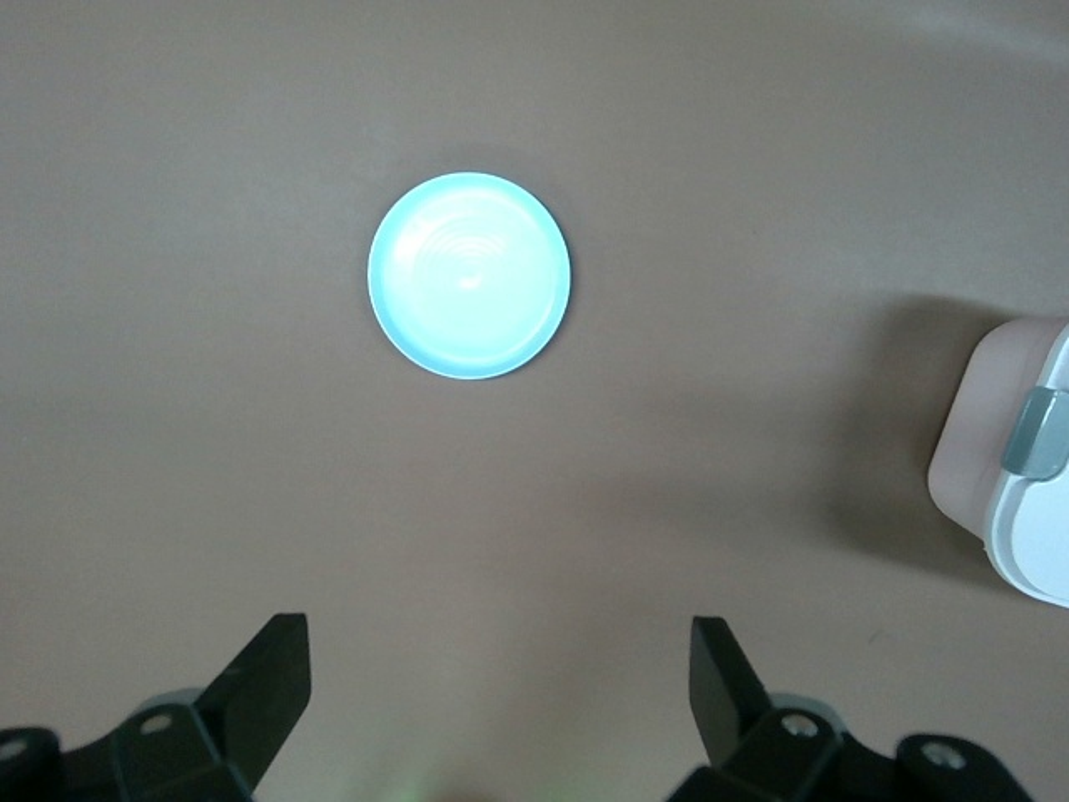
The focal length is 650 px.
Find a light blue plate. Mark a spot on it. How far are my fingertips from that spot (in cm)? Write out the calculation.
Where the fingertips would meet: at (499, 653), depth ≈ 16.4 cm
Light blue plate: at (470, 276), depth ≈ 59.8 cm
Forward = object depth - fingertip depth = 59.8 - 16.4 = 43.4 cm
Right of the fingertips ≈ -5.4 cm
Down from the fingertips ≈ -18.4 cm
Distance = sqrt(forward^2 + right^2 + down^2) = sqrt(43.4^2 + (-5.4)^2 + (-18.4)^2) = 47.4 cm
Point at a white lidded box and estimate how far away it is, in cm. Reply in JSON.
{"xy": [1019, 485], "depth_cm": 46.8}
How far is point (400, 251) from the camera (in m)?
0.594
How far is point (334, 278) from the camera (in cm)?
61.1
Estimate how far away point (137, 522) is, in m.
0.656
